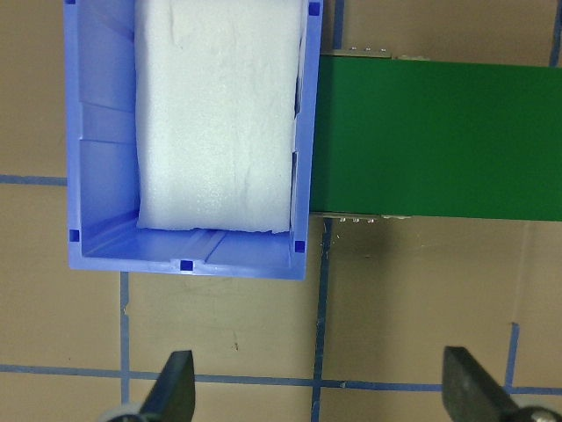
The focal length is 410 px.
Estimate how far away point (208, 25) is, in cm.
41.9
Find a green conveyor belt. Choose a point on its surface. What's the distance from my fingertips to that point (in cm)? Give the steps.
Where the fingertips would meet: pixel (315, 358), depth ≈ 16.0 cm
Green conveyor belt: pixel (418, 138), depth ≈ 39.6 cm
Forward = object depth - fingertip depth = 39.6 - 16.0 = 23.6 cm
Right of the fingertips ≈ 11.9 cm
Down from the fingertips ≈ -13.0 cm
Distance = √(forward² + right² + down²) = √(23.6² + 11.9² + (-13.0)²) = 29.5 cm
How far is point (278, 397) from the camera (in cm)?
51.3
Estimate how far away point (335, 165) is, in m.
0.398
